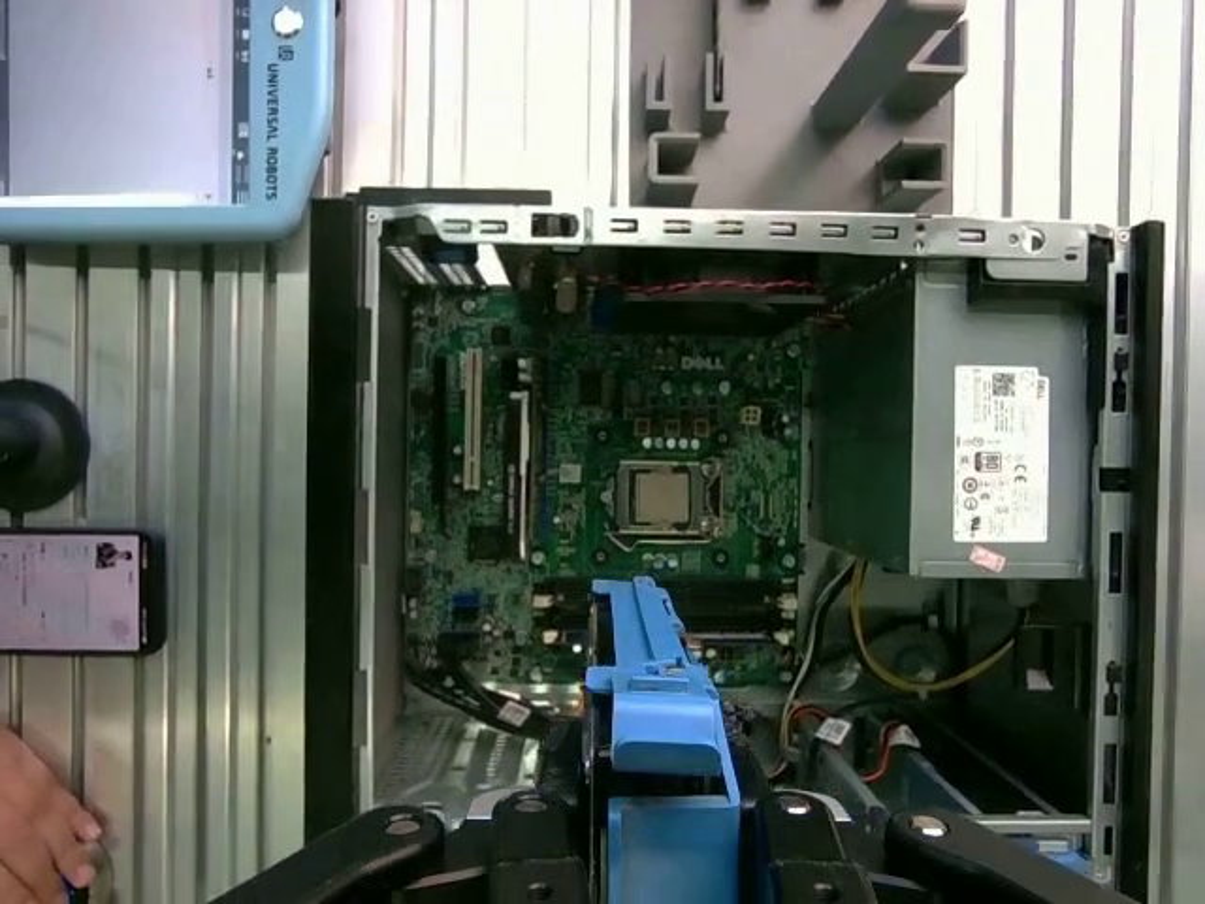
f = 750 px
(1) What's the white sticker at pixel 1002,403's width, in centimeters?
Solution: That'd be about 4.1cm.
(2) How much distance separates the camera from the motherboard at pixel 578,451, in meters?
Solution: About 0.462m from the camera.
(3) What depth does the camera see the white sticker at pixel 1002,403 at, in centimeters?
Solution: Around 32.6cm.
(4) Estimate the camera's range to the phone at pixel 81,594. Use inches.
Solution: Depth: 18.1in.
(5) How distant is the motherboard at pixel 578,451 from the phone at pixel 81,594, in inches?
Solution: Straight line: 12.7in.
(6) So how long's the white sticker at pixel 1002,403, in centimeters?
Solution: It measures roughly 7.6cm.
